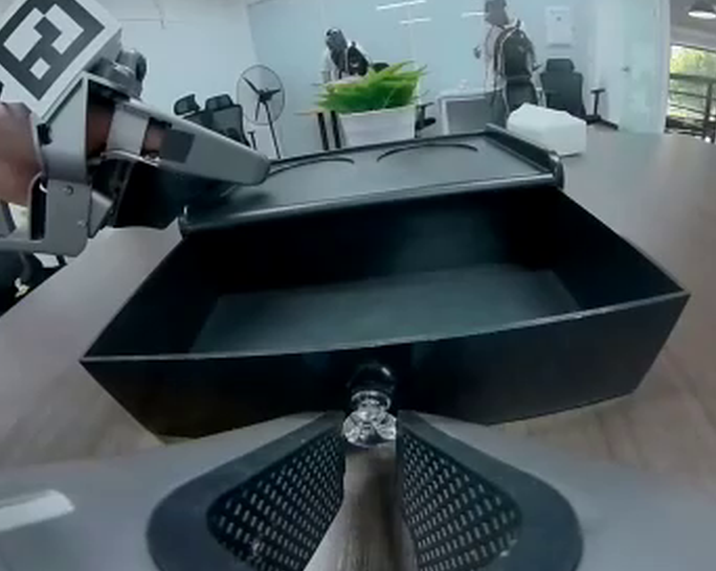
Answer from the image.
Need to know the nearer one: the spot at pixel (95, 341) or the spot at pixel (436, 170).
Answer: The spot at pixel (95, 341)
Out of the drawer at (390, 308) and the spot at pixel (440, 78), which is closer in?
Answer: The drawer at (390, 308)
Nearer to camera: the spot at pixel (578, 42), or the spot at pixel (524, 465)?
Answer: The spot at pixel (524, 465)
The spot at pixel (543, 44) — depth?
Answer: 105.1 inches
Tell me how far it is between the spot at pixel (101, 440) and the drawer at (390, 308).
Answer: 7.2 inches
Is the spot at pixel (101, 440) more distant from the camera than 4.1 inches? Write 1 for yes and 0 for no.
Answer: 1
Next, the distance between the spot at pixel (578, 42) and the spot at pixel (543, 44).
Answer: 17.5 inches
